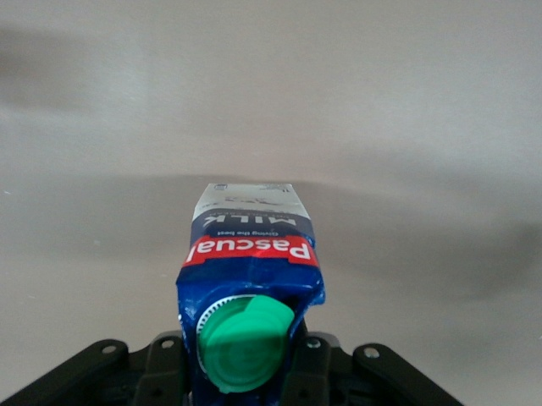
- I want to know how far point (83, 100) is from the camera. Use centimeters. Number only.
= 33.5
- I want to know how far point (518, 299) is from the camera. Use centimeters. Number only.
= 42.5
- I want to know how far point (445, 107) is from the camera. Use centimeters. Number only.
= 36.1
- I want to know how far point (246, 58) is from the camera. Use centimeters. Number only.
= 33.6
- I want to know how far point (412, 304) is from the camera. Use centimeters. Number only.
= 41.6
